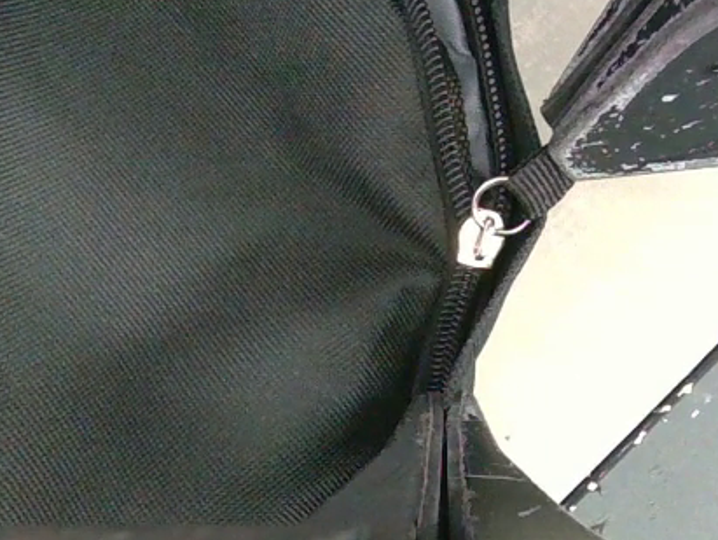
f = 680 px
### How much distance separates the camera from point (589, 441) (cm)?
Roughly 21.5 cm.

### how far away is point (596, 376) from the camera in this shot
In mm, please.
215 mm, roughly.

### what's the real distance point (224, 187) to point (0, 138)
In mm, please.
Best guess: 46 mm.

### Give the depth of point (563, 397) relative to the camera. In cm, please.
Depth: 21.5 cm.

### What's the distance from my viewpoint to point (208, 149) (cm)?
About 16.5 cm.

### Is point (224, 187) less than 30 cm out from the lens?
yes

